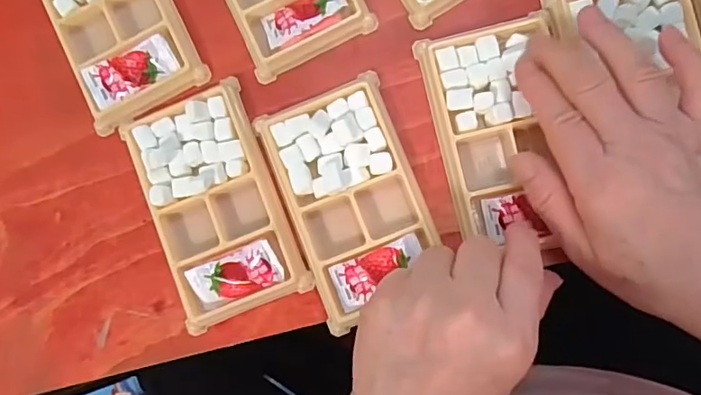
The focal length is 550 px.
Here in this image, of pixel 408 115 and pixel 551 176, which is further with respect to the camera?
pixel 408 115

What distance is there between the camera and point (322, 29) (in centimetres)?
33.3

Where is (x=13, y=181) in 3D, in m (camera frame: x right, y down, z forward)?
(-0.216, -0.010, 0.353)

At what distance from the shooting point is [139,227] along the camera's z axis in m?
0.34

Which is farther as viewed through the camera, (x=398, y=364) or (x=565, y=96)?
(x=565, y=96)

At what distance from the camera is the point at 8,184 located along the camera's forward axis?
0.35m

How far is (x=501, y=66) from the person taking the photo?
31.7cm

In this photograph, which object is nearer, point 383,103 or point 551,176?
point 551,176

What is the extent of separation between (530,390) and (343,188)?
173 millimetres

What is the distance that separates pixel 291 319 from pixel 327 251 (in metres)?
0.05

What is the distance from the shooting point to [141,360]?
13.40 inches

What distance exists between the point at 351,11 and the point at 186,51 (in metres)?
0.10

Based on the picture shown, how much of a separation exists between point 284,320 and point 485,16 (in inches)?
8.61

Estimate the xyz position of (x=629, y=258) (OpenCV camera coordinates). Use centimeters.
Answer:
(13.0, 2.8, 25.7)

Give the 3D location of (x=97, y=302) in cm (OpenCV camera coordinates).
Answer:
(-15.8, 6.6, 34.3)

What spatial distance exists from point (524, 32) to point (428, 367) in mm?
200

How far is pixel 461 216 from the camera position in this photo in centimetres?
32.0

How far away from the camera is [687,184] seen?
0.831ft

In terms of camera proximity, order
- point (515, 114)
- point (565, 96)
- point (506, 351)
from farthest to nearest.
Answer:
point (515, 114)
point (565, 96)
point (506, 351)

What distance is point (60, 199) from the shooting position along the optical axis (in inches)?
13.75

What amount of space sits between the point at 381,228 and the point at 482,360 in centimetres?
11.3

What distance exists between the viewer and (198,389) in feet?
1.73

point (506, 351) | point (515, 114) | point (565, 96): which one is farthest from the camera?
point (515, 114)
